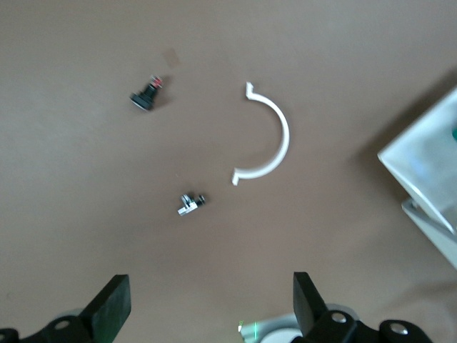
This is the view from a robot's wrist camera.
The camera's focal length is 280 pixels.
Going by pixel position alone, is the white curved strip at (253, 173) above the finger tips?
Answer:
Yes.
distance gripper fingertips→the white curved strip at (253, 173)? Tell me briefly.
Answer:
39.5 centimetres from the fingertips.
